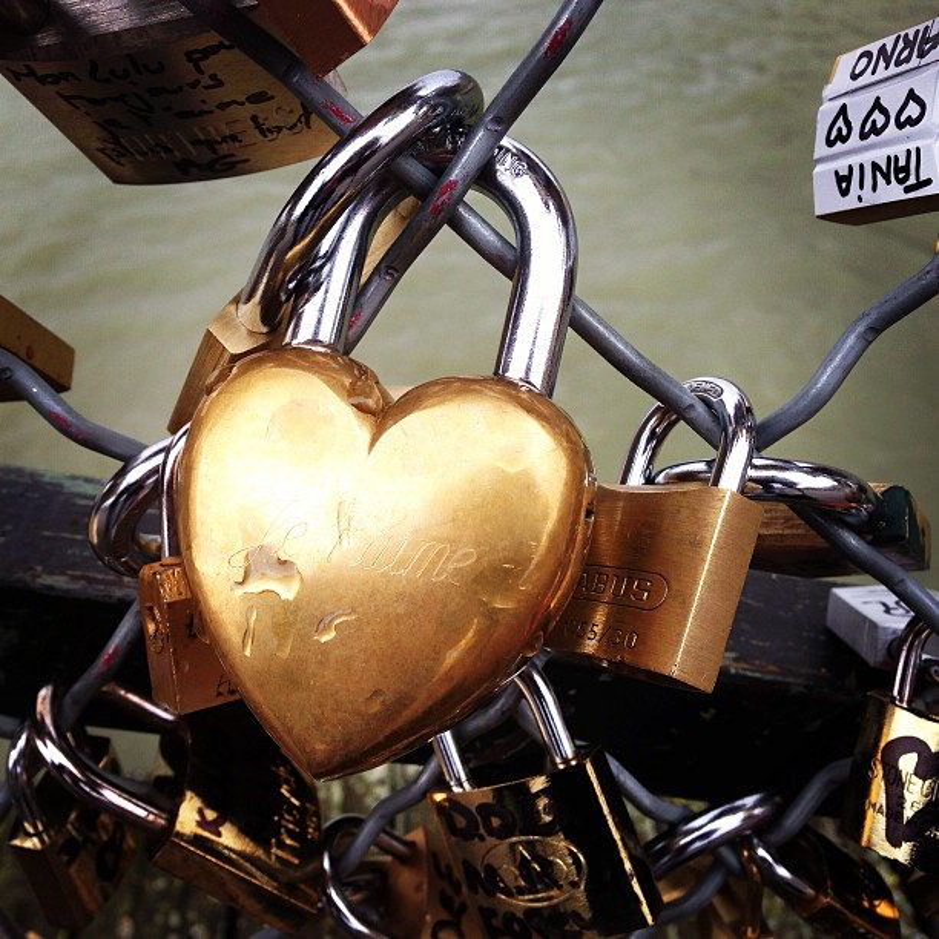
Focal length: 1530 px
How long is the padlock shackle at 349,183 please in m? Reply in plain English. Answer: The estimated length of the padlock shackle at 349,183 is 0.049 m.
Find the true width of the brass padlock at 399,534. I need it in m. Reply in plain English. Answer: Width-wise, the brass padlock at 399,534 comes in at 0.058 m.
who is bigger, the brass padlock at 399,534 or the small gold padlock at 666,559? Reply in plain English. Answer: Regardless of how they appear in the image, the bigger of the brass padlock at 399,534 and the small gold padlock at 666,559 is the brass padlock.
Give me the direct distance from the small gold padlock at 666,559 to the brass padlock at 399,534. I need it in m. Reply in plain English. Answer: The distance of the small gold padlock at 666,559 from the brass padlock at 399,534 is about 0.045 m.
